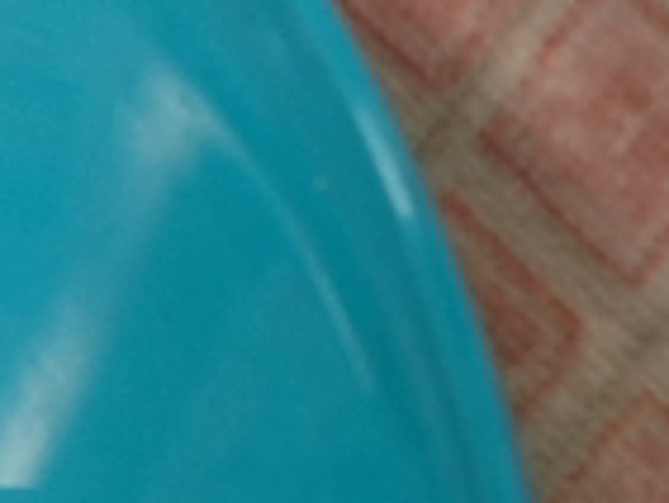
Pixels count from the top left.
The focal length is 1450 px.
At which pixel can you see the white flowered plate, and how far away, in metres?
white flowered plate not visible
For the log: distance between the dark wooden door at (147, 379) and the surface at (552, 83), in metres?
no dark wooden door in view
